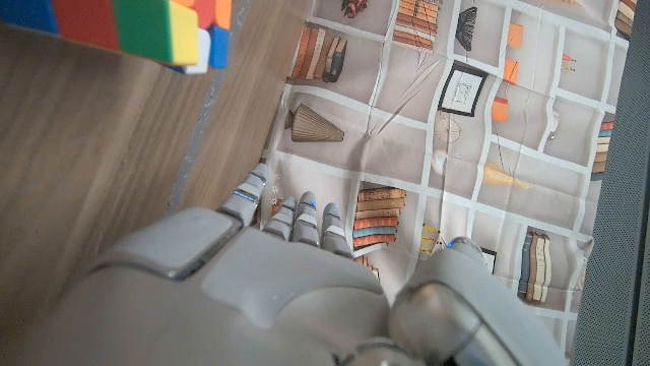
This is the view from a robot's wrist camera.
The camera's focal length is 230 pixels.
### From the camera, how far is the point at <584, 349>?
0.574 m

### What's the 3D distance the point at <584, 349> to the point at <526, 184>?
0.413 m

### How much deeper does the point at <385, 254> sit in the image than the point at <152, 56>?
0.447 m

### What distance separates the point at <407, 178> from the camera?
0.514 m

